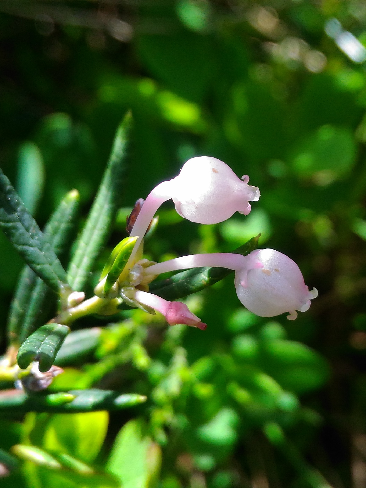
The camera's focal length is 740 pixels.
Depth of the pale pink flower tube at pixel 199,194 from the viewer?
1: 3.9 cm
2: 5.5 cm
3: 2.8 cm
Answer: 2
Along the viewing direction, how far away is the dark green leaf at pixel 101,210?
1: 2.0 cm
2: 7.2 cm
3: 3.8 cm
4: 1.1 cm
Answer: 2
